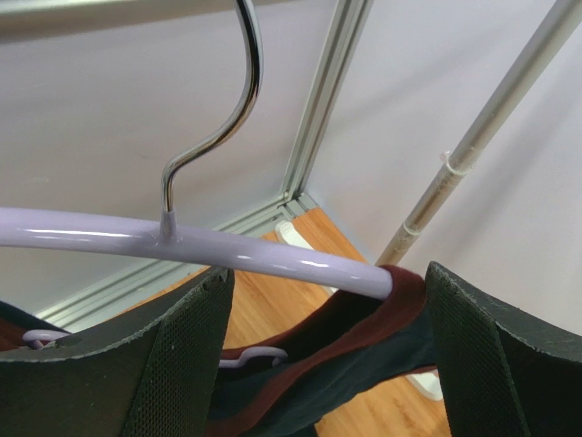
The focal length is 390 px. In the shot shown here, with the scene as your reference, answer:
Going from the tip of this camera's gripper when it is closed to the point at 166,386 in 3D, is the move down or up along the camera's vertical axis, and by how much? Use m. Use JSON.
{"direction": "down", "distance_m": 0.018}

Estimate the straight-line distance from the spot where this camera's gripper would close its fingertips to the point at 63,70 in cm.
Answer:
33.5

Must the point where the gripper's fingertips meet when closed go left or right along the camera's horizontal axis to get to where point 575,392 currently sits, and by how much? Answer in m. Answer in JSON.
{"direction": "right", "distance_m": 0.027}

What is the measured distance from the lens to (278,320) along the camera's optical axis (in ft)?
2.00

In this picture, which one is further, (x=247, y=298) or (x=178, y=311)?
(x=247, y=298)

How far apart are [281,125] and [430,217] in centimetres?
31.4

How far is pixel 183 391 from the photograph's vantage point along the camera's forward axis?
0.10 m

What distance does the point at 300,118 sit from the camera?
0.65 meters

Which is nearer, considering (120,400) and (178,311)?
(120,400)

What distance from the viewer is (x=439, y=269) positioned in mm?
131

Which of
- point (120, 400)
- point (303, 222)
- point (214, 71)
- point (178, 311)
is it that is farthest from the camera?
point (303, 222)

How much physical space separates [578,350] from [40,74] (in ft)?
1.36

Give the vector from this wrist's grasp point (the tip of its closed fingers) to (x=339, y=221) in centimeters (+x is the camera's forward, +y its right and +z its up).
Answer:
(58.7, 7.9, 1.4)

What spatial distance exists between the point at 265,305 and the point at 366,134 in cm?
30.7

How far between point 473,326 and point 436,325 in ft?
0.12

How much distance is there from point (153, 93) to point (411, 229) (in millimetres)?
317

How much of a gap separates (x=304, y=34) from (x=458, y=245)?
0.35m

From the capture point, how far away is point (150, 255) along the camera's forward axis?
12.2 centimetres

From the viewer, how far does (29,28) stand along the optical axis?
1.058ft

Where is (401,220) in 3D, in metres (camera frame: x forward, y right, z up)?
(0.607, 0.175, -0.002)

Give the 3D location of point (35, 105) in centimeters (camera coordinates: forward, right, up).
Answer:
(37.0, -22.4, 9.9)

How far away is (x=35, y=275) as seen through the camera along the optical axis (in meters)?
0.51

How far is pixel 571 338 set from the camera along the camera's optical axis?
76mm

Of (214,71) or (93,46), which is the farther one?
(214,71)

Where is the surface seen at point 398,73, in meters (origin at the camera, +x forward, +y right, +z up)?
(0.506, 0.142, 0.191)

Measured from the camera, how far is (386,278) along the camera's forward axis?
139 millimetres

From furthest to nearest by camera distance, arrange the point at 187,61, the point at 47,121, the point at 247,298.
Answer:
1. the point at 247,298
2. the point at 187,61
3. the point at 47,121
